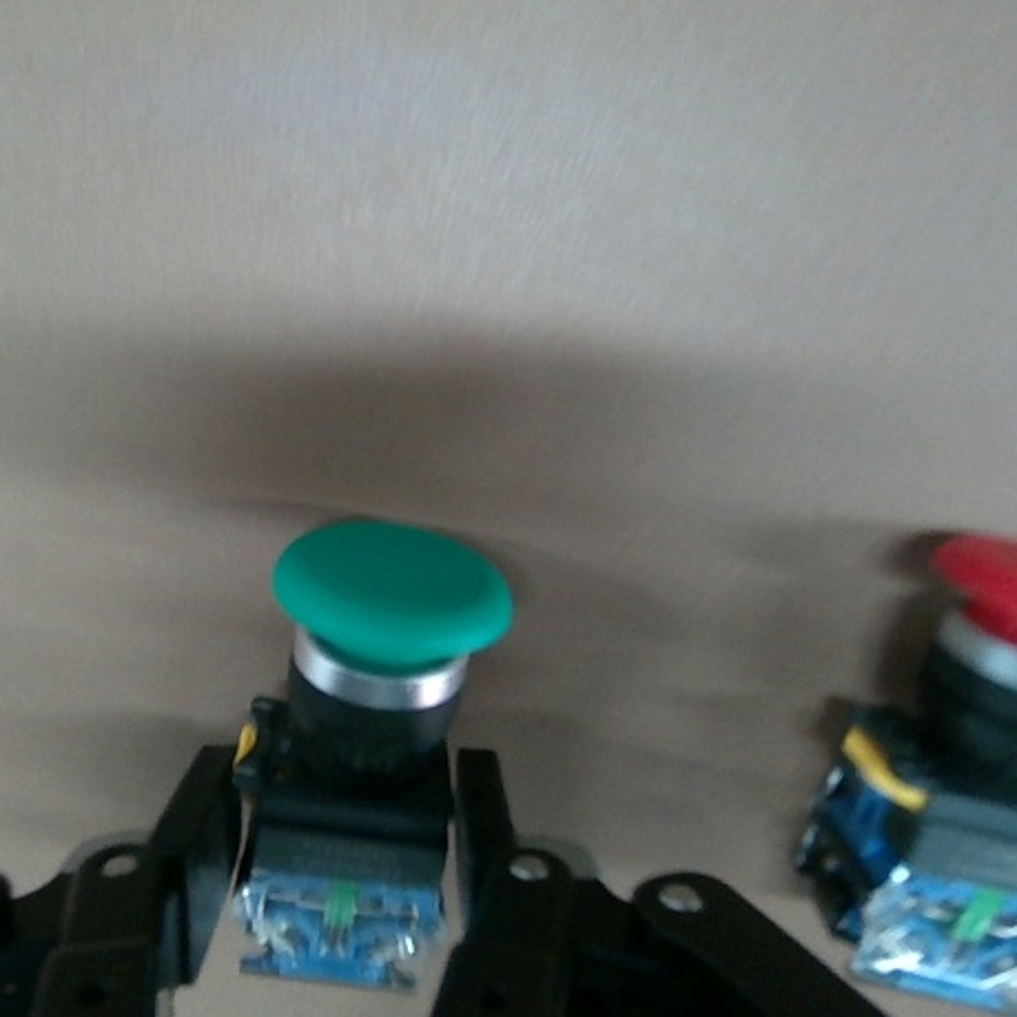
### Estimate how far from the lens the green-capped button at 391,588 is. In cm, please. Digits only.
13.5

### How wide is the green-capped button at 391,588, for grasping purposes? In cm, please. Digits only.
3.8

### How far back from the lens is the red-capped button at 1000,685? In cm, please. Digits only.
14.0

